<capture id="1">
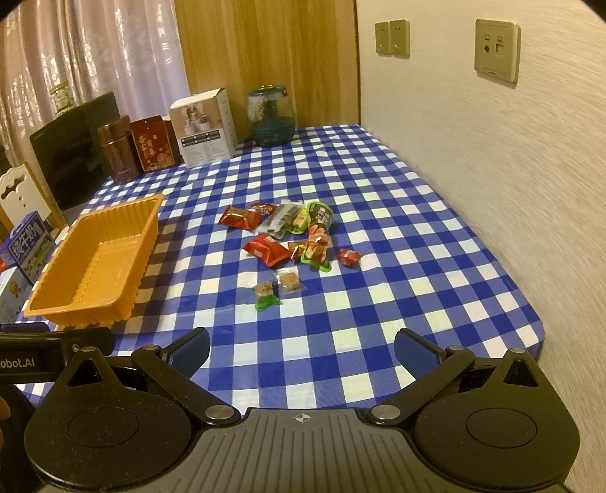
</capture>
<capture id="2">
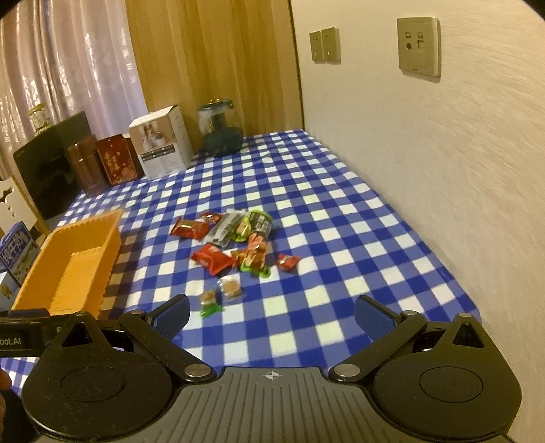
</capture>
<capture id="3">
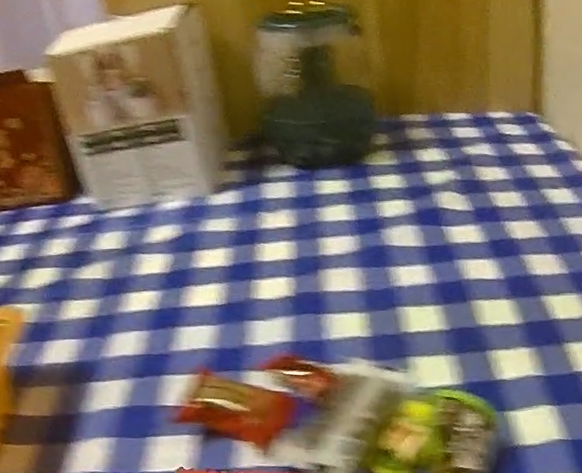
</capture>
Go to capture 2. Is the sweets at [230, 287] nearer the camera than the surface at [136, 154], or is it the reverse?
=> sweets at [230, 287]
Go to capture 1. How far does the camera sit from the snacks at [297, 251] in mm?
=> 389
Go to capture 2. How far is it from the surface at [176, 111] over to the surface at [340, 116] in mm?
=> 477
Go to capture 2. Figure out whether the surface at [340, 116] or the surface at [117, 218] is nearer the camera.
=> surface at [117, 218]
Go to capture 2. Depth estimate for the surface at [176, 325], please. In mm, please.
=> 105
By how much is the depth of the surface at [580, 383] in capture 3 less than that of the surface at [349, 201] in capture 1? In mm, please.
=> 121
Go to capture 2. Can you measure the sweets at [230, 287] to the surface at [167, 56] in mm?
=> 725
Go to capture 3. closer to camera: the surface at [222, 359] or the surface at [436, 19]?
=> surface at [222, 359]
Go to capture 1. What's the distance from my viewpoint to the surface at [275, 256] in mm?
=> 388
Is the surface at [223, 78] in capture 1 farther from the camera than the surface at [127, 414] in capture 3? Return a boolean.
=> true
